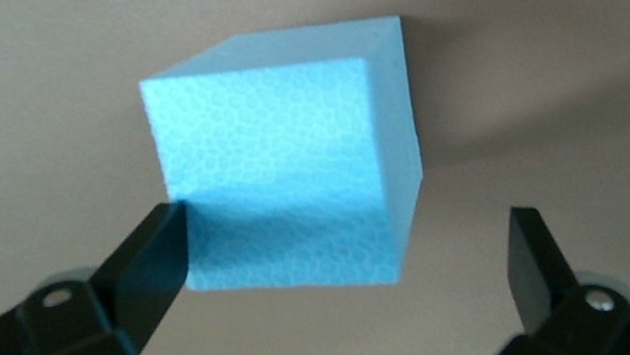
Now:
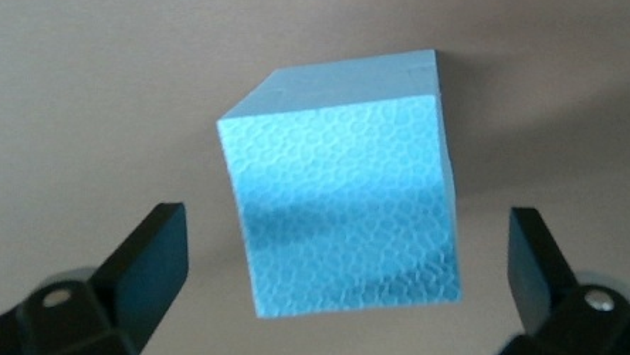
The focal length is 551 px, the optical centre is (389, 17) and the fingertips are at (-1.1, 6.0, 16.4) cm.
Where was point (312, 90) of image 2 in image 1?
[253, 54]
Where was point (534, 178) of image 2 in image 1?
[519, 173]
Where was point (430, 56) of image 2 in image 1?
[393, 23]
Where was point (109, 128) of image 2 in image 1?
[59, 100]
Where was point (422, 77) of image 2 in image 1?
[368, 41]
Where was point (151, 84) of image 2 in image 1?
[102, 53]
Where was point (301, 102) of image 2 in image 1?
[230, 65]
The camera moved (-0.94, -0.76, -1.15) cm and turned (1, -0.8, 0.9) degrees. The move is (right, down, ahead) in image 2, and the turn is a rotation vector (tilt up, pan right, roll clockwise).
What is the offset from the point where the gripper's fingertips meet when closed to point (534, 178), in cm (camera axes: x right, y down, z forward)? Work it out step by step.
Same point in image 1: (519, 173)
Lens distortion: small
Without the rotation = (519, 173) rotated by (-1, 0.8, -0.9) degrees = (530, 182)
Parallax in x = 530 − 534 = -4 px, too small to triangulate
Depth by eye ≈ 20.6 cm
Right of the camera = (x − centre x) × depth / focal length = (534 − 389) × 20.6 / 551 = 5.4 cm
Down from the camera = (y − centre y) × depth / focal length = (178 − 17) × 20.6 / 551 = 6.0 cm
From the fingertips = (right, down, depth) − fingertips = (5.4, 6.0, 20.6) − (-1.1, 6.0, 16.4) = (6.5, 0.0, 4.2) cm
Between the fingers? no
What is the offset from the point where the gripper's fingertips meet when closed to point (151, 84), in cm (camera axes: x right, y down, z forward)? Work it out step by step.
Same point in image 1: (102, 53)
Lens distortion: small
Without the rotation = (102, 53) rotated by (-1, 0.8, -0.9) degrees = (112, 67)
Parallax in x = 112 − 151 = -39 px
Pixels from centre = 112 − 389 = -277 px
Depth = (focal length × move right − pixels from centre × move ahead) / parallax = (551 × (-0.94) − (-277) × (-1.15)) / (-39) = (-517.94 − 318.55) / (-39) = -836.49 / (-39) = 21.4 cm
Right of the camera = (x − centre x) × depth / focal length = (151 − 389) × 21.4 / 551 = -9.2 cm
Down from the camera = (y − centre y) × depth / focal length = (84 − 17) × 21.4 / 551 = 2.6 cm
From the fingertips = (right, down, depth) − fingertips = (-9.2, 2.6, 21.4) − (-1.1, 6.0, 16.4) = (-8.1, -3.4, 5.0) cm
Between the fingers? no
